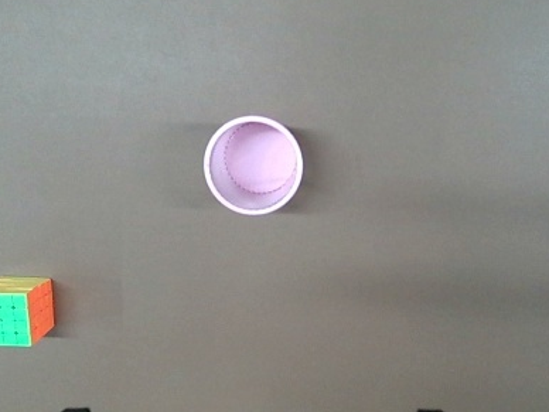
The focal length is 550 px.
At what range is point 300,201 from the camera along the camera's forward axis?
60.0 cm

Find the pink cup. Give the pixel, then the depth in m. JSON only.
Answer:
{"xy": [253, 164], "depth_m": 0.591}

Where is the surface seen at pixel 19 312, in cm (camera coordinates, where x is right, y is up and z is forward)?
(-26.7, -11.1, 57.2)

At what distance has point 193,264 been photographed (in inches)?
24.29

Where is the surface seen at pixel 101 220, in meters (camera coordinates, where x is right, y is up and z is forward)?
(-0.192, -0.016, 0.613)

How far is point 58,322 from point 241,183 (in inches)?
10.66

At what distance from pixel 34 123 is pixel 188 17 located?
0.201 m

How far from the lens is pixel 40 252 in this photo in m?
0.622

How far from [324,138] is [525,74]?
0.715ft

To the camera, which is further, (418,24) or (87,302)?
(87,302)

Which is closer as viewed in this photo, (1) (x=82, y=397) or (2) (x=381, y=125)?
(2) (x=381, y=125)

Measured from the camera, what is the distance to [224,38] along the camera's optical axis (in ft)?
1.891

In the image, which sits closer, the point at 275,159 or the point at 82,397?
the point at 275,159

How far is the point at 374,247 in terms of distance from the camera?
605 millimetres

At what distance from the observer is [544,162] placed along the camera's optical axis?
583 mm

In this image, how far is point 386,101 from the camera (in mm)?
579

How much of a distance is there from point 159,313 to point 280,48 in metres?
0.322

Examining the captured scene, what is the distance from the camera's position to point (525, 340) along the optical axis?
0.615m
